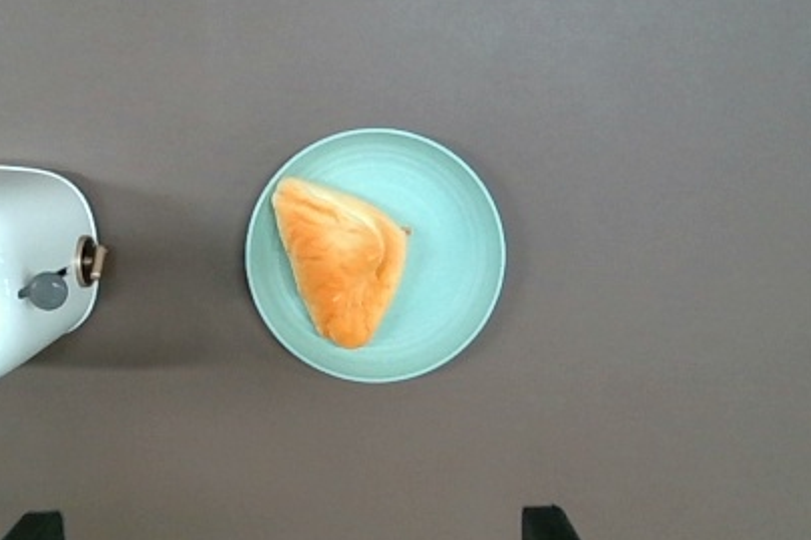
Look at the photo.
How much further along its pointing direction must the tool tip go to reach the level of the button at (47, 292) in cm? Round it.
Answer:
33
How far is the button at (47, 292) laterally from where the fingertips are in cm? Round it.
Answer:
18 left
